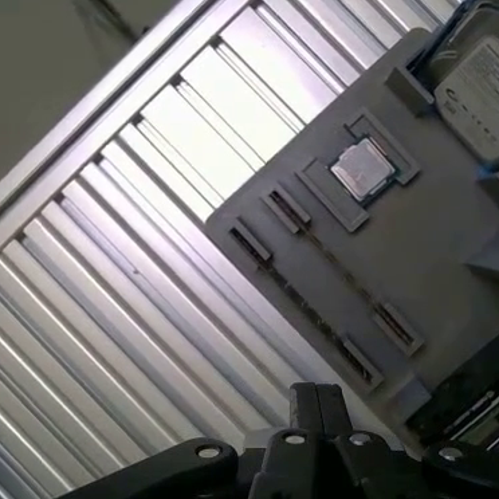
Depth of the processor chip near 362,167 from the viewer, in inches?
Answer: 13.9 in
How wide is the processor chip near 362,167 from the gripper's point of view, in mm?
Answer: 33 mm
